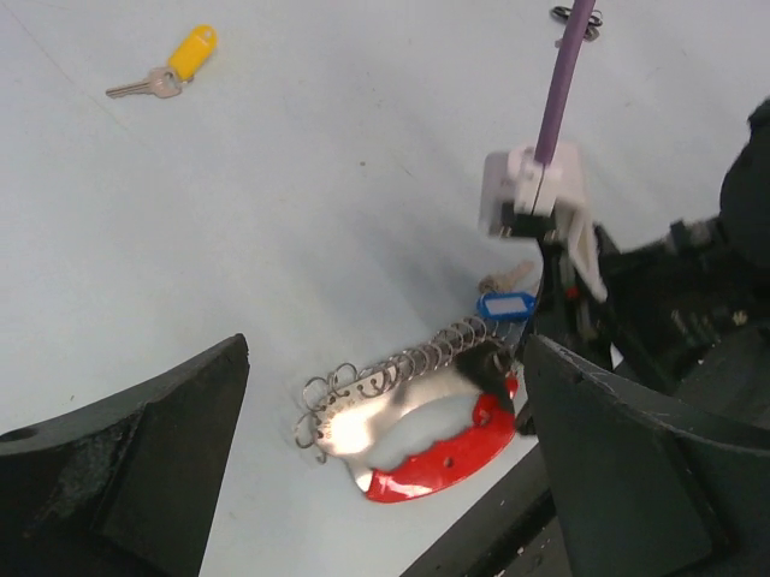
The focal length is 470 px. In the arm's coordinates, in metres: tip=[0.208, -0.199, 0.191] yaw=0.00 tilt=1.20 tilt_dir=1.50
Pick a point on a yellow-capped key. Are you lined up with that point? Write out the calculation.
Yellow-capped key: pixel (199, 45)
Going straight down, the gripper lands at: (339, 397)
Error right in the image ≈ -0.118 m
Error up in the image ≈ 0.261 m
Image right, in the arm's axes = (cos(yaw), sin(yaw)) = (cos(0.00), sin(0.00)) = (1.000, 0.000)
Image up, in the arm's axes = (-sin(yaw), cos(yaw)) = (0.000, 1.000)
Move = error right × image right + error up × image up = -0.118 × (1.000, 0.000) + 0.261 × (0.000, 1.000) = (-0.118, 0.261) m
New position = tip + move = (0.208, -0.199) + (-0.118, 0.261) = (0.090, 0.062) m
Distance to move = √((-0.118)² + 0.261²) = 0.286 m
Lined up (within 0.02 m)? 0.286 ≥ 0.02, so no
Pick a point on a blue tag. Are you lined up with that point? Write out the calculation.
Blue tag: pixel (514, 307)
Going straight down, the gripper lands at: (339, 397)
Error right in the image ≈ 0.127 m
Error up in the image ≈ 0.067 m
Image right, in the arm's axes = (cos(yaw), sin(yaw)) = (cos(0.00), sin(0.00)) = (1.000, 0.000)
Image up, in the arm's axes = (-sin(yaw), cos(yaw)) = (0.000, 1.000)
Move = error right × image right + error up × image up = 0.127 × (1.000, 0.000) + 0.067 × (0.000, 1.000) = (0.127, 0.067) m
New position = tip + move = (0.208, -0.199) + (0.127, 0.067) = (0.335, -0.132) m
Distance to move = √(0.127² + 0.067²) = 0.144 m
Lined up (within 0.02 m)? 0.144 ≥ 0.02, so no
